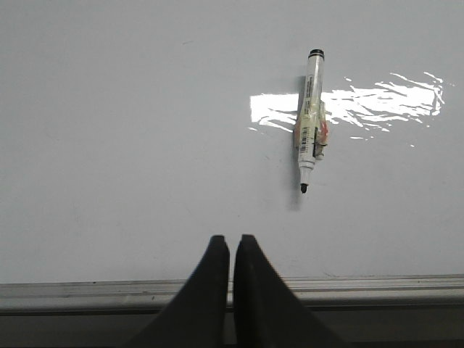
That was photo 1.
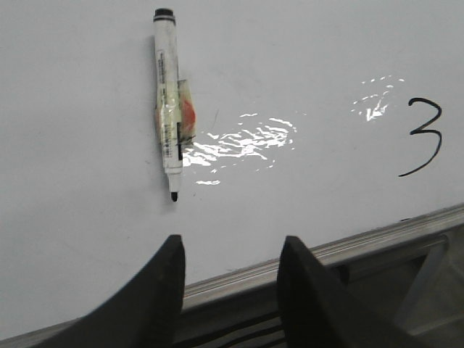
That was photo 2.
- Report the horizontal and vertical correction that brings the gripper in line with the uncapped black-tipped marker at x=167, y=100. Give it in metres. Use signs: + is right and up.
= (-0.042, +0.023)
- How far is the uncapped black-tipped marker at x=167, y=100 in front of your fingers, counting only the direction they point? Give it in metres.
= 0.149
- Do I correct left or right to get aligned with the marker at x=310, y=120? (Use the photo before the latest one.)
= right
